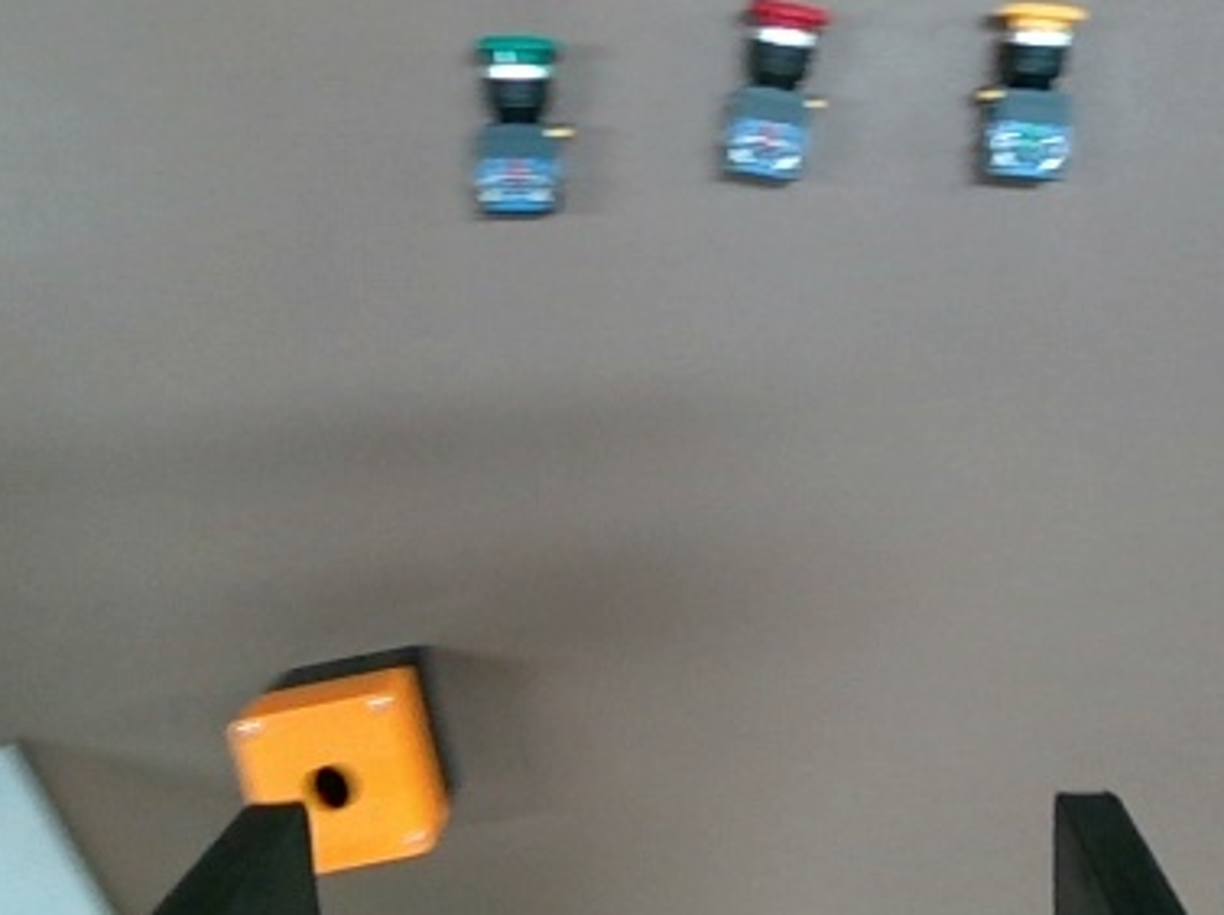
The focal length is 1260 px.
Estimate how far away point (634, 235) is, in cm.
59.6
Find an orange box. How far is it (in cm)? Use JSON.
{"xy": [345, 744], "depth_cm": 56.5}
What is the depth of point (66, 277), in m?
0.594
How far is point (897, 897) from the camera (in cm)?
64.7
